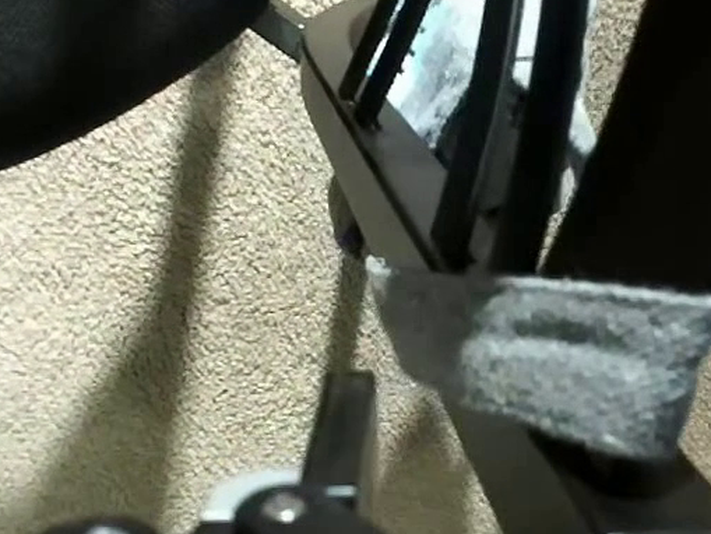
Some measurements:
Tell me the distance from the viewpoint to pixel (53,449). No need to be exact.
116 centimeters

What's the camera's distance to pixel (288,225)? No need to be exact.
106 centimeters

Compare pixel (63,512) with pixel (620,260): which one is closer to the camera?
Pixel (620,260)

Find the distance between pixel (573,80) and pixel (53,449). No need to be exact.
105 centimeters

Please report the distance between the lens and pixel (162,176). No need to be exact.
105 centimeters

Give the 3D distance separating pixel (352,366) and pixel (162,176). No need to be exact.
28 centimeters

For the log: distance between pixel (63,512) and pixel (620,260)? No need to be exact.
113 centimeters

